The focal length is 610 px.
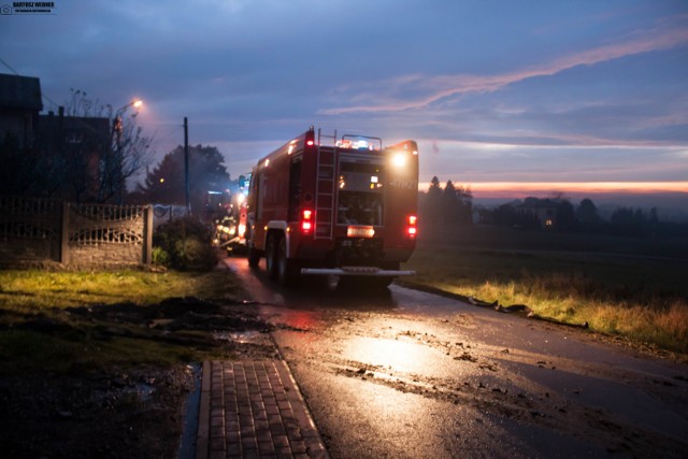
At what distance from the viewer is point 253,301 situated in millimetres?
11625

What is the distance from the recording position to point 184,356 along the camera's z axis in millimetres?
6707

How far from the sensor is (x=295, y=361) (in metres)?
6.97

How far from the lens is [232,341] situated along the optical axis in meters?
7.88

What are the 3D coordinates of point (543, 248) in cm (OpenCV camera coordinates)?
(1683, 163, 5141)

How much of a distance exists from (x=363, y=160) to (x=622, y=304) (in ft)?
20.6

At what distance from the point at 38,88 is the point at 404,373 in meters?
39.3

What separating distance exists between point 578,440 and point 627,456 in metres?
0.38

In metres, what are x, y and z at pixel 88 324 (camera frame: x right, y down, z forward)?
(-3.30, 1.22, 7.86)

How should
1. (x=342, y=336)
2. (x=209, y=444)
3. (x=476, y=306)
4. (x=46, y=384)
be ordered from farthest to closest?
(x=476, y=306) → (x=342, y=336) → (x=46, y=384) → (x=209, y=444)

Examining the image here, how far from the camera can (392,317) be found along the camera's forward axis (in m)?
10.5

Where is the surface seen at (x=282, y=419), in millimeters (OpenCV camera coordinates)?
(-494, 1522, 4871)

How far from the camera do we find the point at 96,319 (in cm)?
869

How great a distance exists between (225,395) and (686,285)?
2308 cm

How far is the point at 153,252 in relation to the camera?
677 inches

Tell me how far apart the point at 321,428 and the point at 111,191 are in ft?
58.8

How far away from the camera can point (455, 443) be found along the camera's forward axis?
4609 millimetres

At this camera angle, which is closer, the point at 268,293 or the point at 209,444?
the point at 209,444

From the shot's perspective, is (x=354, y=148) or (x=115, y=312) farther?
(x=354, y=148)

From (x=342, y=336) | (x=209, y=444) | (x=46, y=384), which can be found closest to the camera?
(x=209, y=444)

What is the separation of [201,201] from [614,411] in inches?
2551

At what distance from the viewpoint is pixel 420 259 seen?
27.4 meters

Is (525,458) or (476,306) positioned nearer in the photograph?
(525,458)
